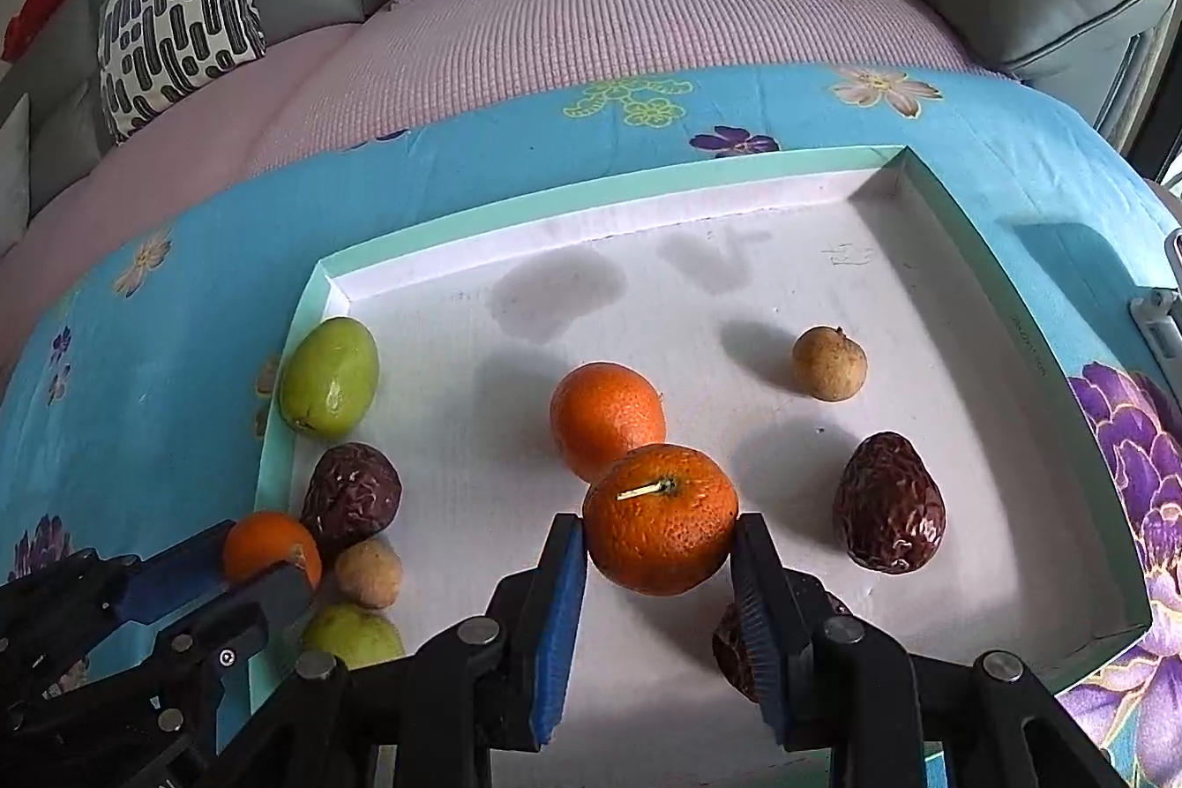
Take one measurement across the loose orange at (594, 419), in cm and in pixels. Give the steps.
Physical span ≈ 3.4 cm
Edges: (556, 443), (652, 385)
Apparent span = √((652 − 556)² + (443 − 385)²) = 112 px
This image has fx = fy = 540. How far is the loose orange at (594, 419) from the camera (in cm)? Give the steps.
Distance from the camera = focal length × physical span ÷ apparent span = 540 × 3.4 ÷ 112 = 16.4 cm
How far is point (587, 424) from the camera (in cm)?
15.6
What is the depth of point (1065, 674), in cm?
11.6
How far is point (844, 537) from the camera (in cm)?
14.7
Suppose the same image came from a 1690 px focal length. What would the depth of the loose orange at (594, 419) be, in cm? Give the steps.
Distance from the camera = focal length × physical span ÷ apparent span = 1690 × 3.4 ÷ 112 = 51.3 cm
